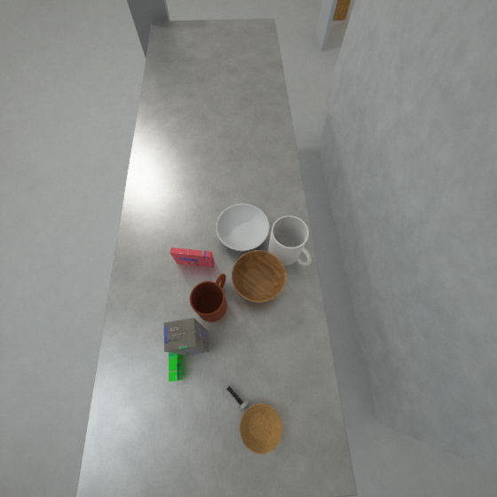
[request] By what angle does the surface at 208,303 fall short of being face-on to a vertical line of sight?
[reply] Approximately 0°.
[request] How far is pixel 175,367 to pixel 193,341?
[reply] Approximately 15.5 centimeters.
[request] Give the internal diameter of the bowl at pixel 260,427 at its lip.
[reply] Approximately 8.3 centimeters.
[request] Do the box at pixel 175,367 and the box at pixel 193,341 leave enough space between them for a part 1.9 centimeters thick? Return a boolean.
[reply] False
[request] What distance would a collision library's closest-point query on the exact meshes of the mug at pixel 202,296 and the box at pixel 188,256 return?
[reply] Approximately 4.6 centimeters.
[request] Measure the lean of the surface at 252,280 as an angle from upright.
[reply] Approximately 90°.
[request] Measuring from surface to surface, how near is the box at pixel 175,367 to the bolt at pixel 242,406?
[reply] Approximately 10.0 centimeters.
